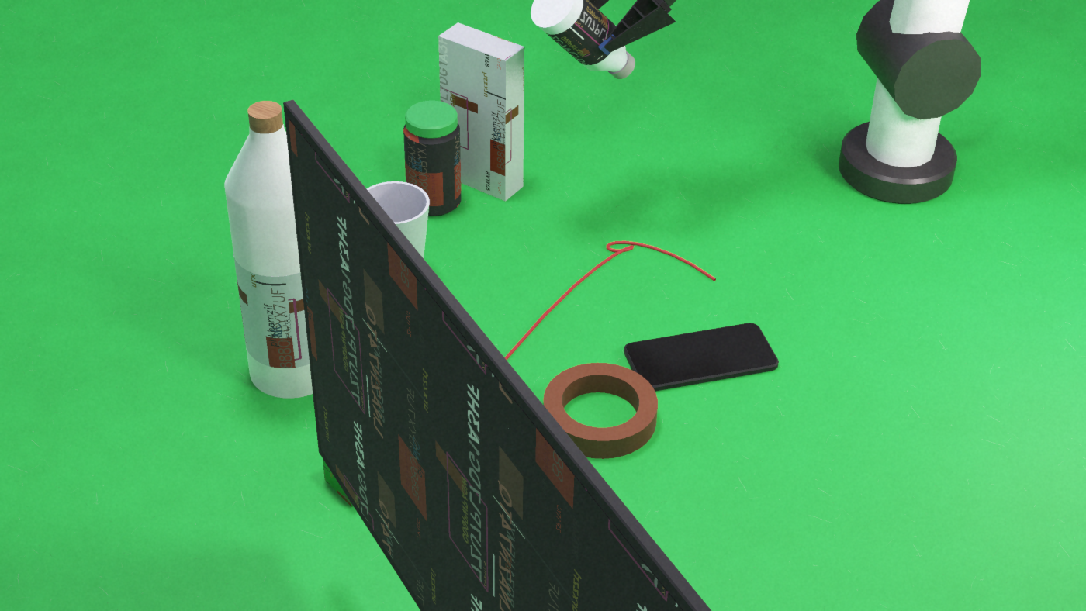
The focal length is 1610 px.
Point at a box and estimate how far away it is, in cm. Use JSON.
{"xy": [485, 106], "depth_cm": 179.8}
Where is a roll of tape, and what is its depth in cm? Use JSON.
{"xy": [609, 384], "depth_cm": 160.5}
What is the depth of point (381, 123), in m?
1.986
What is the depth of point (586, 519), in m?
0.875
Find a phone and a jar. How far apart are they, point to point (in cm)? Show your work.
Phone: at (702, 356), depth ≈ 164.7 cm
Jar: at (434, 153), depth ≈ 177.8 cm
Difference in the image plane ≈ 35.9 cm
Depth difference = 177.8 - 164.7 = 13.1 cm
Distance = sqrt(difference in the image plane^2 + depth difference^2) = sqrt(35.9^2 + 13.1^2) = 38.2 cm
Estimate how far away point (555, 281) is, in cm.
175.2
